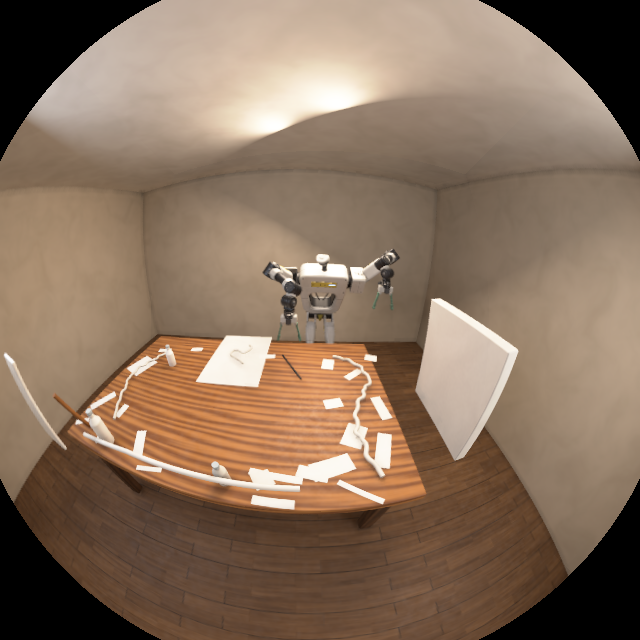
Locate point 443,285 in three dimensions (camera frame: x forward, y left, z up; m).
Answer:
(2.666, -1.739, 0.486)

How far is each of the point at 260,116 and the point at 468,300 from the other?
2.76m

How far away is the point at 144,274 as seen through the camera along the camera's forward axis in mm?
2737

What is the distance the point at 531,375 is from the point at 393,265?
91.86 inches

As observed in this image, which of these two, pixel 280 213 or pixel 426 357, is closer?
pixel 426 357

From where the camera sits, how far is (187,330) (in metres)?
3.22

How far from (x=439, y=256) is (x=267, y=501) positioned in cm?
330.3

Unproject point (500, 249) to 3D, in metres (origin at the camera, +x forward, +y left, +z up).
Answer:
(1.542, -1.810, 0.707)

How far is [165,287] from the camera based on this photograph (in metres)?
2.91

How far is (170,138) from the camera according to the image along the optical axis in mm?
1017

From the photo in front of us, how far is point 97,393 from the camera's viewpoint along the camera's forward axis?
1572mm

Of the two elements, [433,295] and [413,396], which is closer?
[413,396]

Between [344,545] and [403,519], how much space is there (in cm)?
44.3

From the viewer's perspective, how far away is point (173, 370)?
1240 mm

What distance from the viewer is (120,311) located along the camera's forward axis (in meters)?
2.22

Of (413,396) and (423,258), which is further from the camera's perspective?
(423,258)

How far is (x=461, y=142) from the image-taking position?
1015mm

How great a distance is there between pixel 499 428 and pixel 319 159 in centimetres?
348.5

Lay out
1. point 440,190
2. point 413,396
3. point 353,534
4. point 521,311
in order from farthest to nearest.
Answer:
point 440,190 → point 413,396 → point 521,311 → point 353,534

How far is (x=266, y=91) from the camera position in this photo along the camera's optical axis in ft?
2.37

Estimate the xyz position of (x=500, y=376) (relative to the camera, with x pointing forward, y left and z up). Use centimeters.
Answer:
(51.6, -59.4, -18.6)

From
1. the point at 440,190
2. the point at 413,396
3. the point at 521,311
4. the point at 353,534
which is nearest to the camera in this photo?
the point at 353,534

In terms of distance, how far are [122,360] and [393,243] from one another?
442.2 cm
